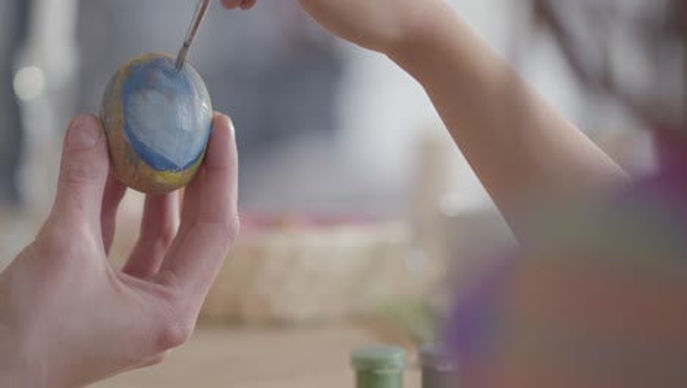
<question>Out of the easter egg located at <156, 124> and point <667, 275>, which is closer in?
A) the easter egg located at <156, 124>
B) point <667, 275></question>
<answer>B) point <667, 275></answer>
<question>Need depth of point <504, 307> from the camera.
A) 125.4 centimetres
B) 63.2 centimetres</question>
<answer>B) 63.2 centimetres</answer>
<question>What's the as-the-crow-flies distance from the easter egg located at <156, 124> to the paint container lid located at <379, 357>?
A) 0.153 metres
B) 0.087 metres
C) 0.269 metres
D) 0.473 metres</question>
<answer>A) 0.153 metres</answer>
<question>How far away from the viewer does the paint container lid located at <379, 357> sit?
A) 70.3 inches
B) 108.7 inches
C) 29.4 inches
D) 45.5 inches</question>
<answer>C) 29.4 inches</answer>
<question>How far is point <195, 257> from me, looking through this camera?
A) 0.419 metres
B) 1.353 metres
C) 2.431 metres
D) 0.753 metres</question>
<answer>D) 0.753 metres</answer>
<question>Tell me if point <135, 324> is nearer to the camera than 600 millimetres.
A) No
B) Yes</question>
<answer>A) No</answer>
